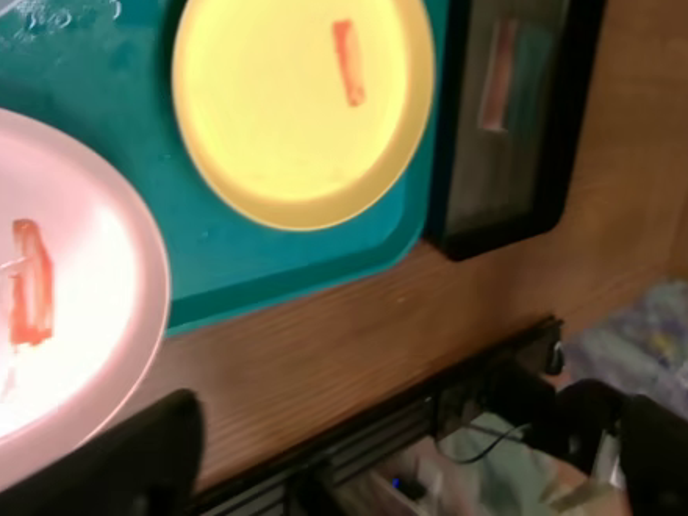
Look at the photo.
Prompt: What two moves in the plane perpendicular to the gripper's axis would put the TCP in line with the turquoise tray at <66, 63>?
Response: You'd move 162 mm left and 41 mm up.

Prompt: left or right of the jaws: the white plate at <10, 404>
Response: Hmm, left.

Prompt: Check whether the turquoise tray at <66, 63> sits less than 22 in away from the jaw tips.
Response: yep

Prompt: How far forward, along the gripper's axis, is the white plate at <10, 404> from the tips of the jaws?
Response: 120 mm.

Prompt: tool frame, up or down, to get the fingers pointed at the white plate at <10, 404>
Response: Move down.

